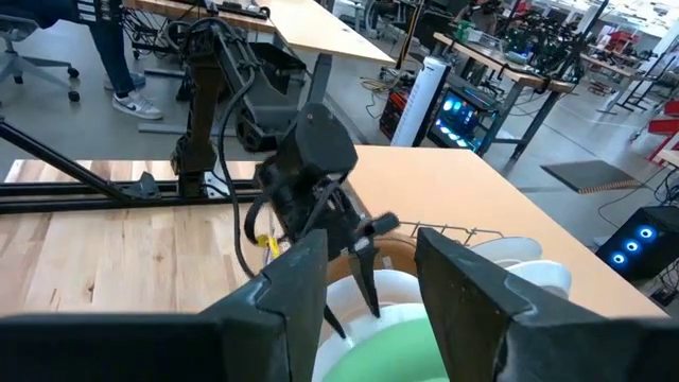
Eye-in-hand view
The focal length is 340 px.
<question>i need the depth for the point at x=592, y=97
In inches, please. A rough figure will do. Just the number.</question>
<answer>227</answer>
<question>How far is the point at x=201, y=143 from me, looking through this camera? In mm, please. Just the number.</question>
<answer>705</answer>
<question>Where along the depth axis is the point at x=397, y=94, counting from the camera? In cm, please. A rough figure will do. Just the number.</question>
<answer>302</answer>
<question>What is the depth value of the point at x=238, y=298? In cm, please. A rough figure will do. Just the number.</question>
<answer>6</answer>
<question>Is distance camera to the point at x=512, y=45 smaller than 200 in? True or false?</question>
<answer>True.</answer>
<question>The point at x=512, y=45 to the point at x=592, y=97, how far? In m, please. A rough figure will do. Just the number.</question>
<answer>3.58</answer>
